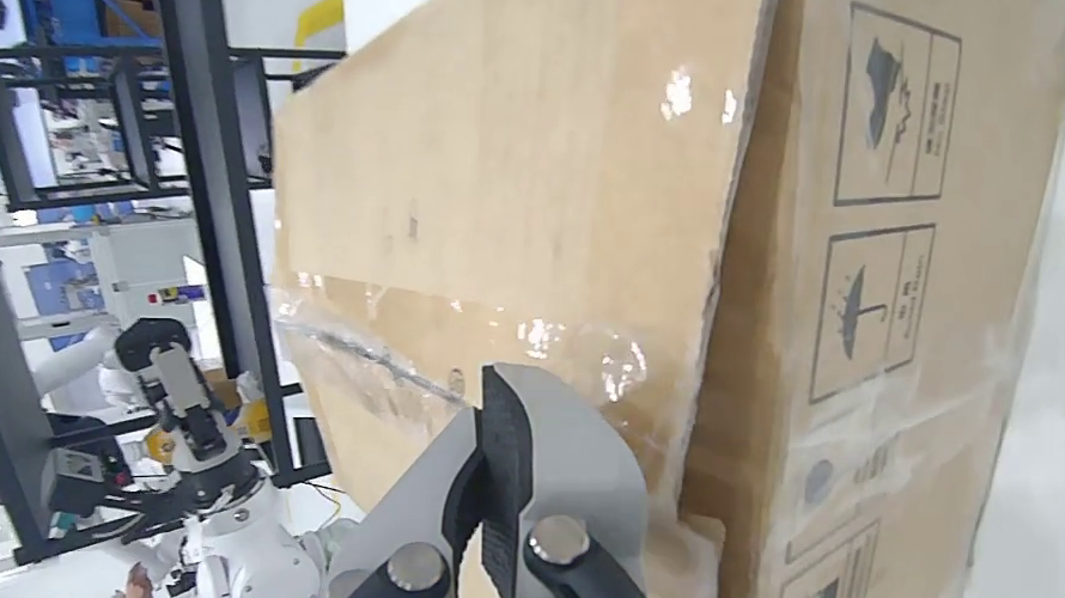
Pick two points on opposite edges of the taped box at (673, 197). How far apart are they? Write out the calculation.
Real size ≈ 25.6 cm
Edge pixels: (385, 32), (1011, 391)
Size in pixels = sqrt((1011 - 385)^2 + (391 - 32)^2) = 722 px
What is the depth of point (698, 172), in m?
0.110
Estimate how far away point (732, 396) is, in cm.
12.3
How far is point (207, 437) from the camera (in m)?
0.446
